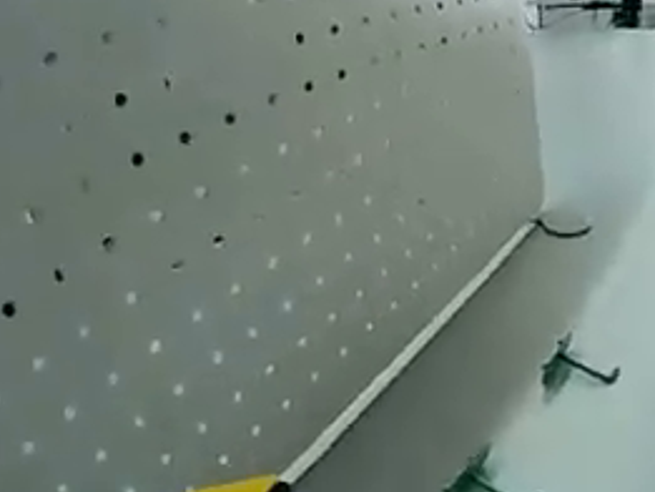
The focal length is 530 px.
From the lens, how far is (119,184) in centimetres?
20.9

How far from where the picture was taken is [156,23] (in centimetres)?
20.4

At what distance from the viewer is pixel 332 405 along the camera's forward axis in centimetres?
32.4

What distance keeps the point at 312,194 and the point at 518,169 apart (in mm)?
251

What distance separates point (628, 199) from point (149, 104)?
0.483 metres

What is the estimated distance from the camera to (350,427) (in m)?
0.332

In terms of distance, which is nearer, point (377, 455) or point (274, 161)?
point (274, 161)

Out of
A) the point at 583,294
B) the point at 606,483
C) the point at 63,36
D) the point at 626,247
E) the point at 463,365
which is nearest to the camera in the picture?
the point at 63,36

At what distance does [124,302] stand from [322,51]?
0.526 feet

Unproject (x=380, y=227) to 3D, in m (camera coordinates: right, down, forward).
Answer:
(0.033, -0.012, 0.331)

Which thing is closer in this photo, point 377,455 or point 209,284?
point 209,284

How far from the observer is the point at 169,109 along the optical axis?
0.219 meters

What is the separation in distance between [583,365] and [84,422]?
29.2 centimetres

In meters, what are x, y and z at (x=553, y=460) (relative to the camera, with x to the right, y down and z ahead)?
(0.119, 0.122, 0.259)

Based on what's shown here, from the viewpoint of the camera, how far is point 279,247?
278 millimetres

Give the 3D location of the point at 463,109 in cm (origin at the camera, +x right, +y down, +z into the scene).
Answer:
(9.7, -10.2, 37.4)

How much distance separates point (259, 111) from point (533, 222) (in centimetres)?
34.5

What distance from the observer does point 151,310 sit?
229mm

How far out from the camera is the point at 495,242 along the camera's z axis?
446 mm

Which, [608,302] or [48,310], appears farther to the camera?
[608,302]

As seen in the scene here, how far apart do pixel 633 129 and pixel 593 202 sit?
0.266 m

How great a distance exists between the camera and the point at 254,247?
0.265m

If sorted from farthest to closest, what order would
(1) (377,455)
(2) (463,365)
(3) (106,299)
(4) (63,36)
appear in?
(2) (463,365) → (1) (377,455) → (3) (106,299) → (4) (63,36)
